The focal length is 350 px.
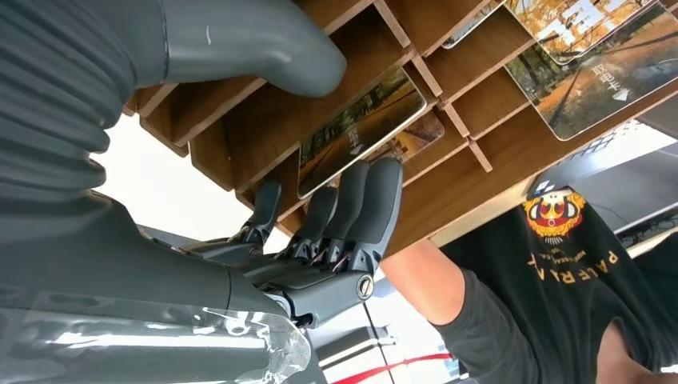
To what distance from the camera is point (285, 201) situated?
6.18 inches

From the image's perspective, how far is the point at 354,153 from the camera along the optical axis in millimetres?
99

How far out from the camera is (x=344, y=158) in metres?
0.101
